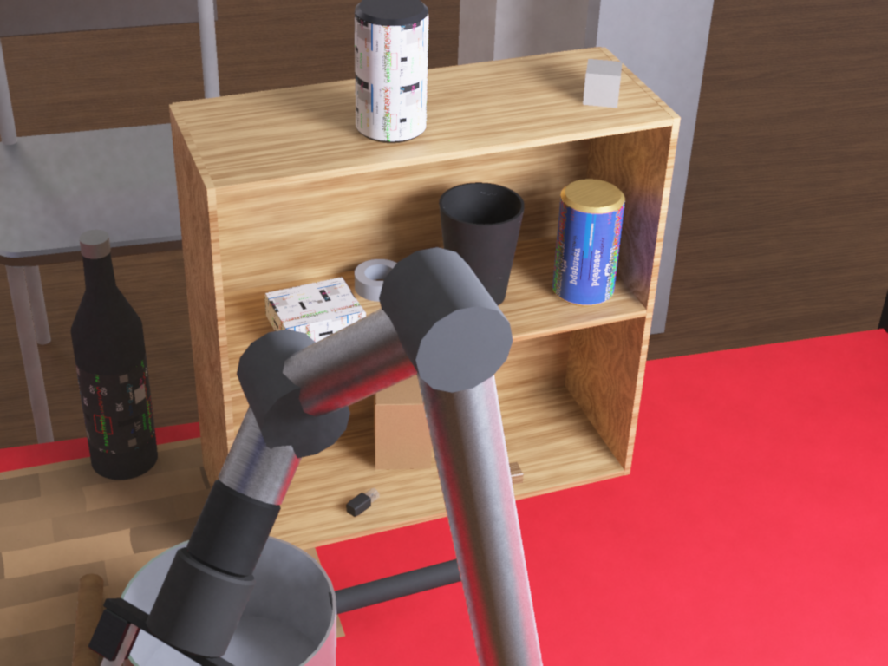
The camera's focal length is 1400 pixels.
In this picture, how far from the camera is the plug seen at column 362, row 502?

1.54 m from the camera.

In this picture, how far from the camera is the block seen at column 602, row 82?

1.35 m from the camera.

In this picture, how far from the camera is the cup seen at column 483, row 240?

1.41 m from the camera.

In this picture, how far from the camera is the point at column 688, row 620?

1.44 m from the camera.

